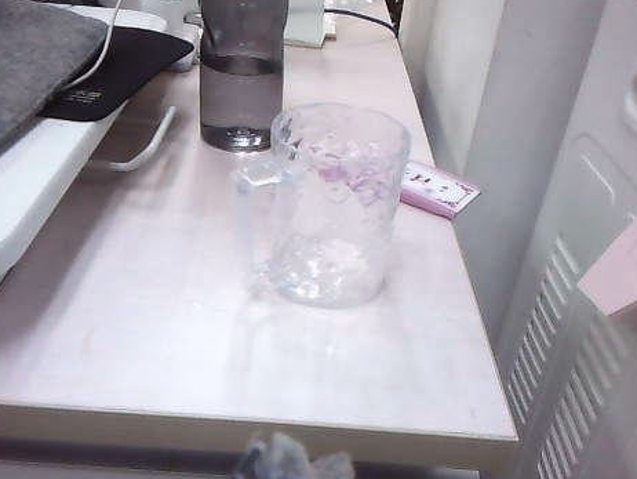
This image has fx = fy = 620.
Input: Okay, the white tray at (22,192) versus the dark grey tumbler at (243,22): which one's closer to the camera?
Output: white tray
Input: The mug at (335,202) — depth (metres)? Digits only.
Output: 0.345
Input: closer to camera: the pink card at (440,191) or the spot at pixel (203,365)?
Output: spot at pixel (203,365)
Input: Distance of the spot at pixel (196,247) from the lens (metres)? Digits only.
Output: 0.416
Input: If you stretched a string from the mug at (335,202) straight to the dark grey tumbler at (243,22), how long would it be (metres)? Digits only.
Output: 0.217
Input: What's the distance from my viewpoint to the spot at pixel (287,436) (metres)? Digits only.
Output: 0.314
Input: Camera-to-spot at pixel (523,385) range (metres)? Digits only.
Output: 0.564
